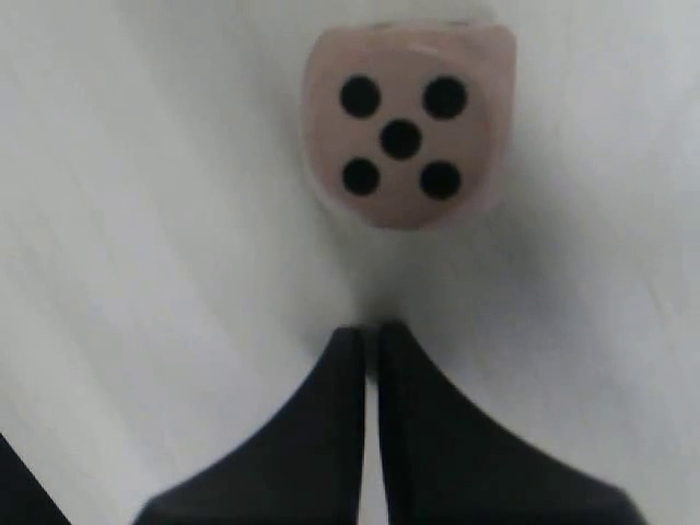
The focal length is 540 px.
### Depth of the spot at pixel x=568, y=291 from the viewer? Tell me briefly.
Measured from the camera, the spot at pixel x=568, y=291 is 11.2 centimetres away.

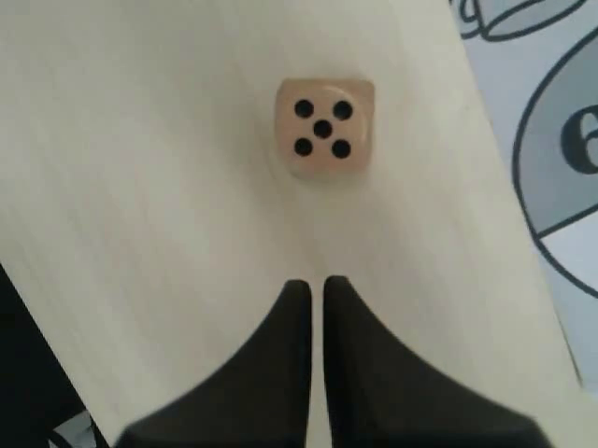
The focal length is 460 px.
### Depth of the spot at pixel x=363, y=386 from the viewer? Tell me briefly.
Measured from the camera, the spot at pixel x=363, y=386 is 6.7 centimetres away.

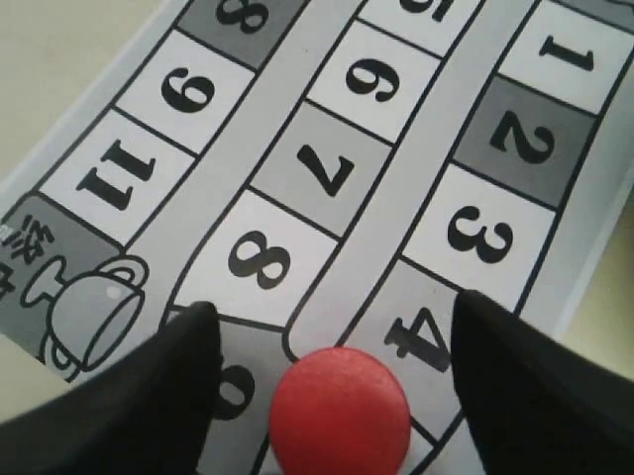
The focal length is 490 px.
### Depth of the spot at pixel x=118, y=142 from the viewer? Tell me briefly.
Measured from the camera, the spot at pixel x=118, y=142 is 20.6 centimetres away.

